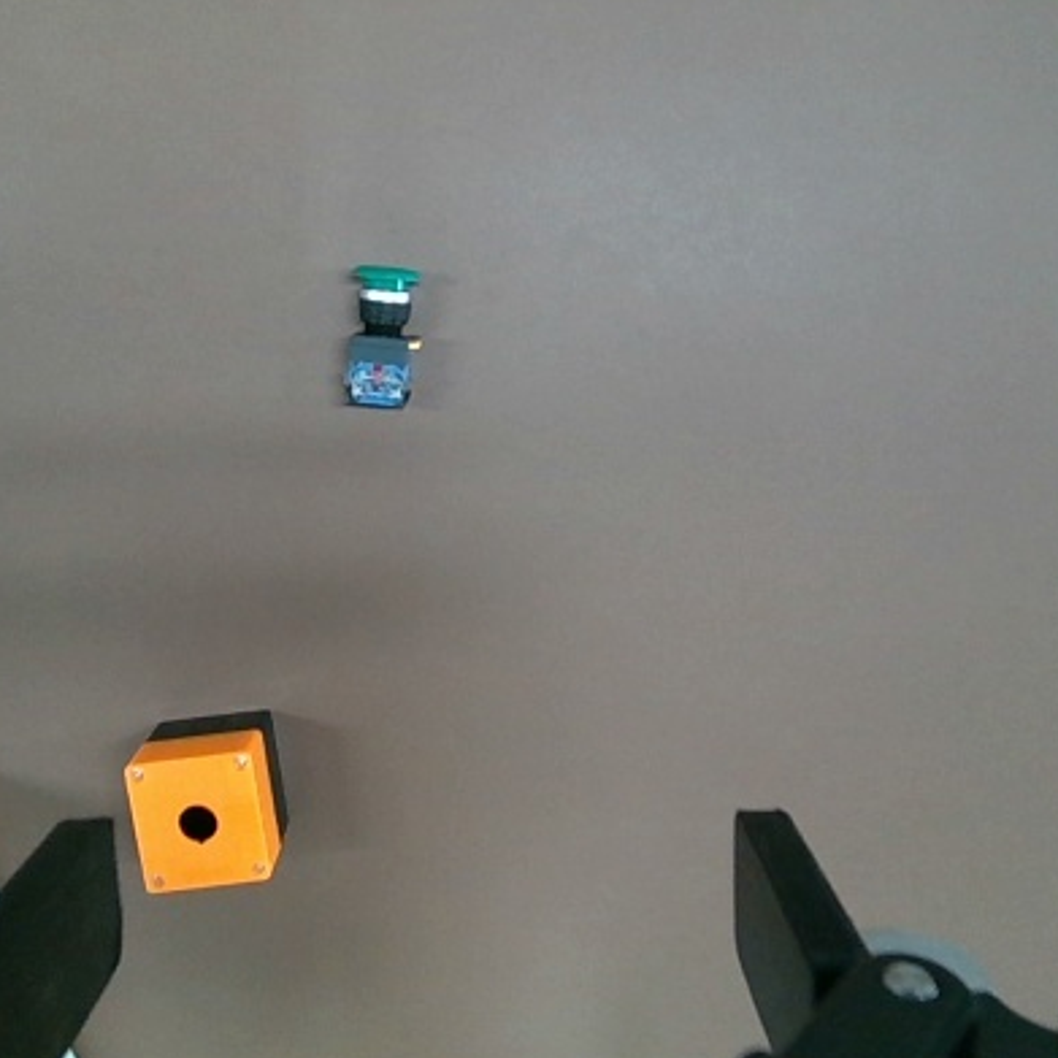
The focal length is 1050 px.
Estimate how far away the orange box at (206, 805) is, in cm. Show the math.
Real size ~ 9.7 cm
Edges: (196, 718), (216, 884)
Size in pixels = sqrt((216 - 196)**2 + (884 - 718)**2) = 167 px
Depth = focal length * real size / size in pixels = 1050 * 9.7 / 167 = 61.0 cm
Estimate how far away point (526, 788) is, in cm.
65.7
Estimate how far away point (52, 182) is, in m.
0.60
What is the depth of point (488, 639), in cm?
64.2
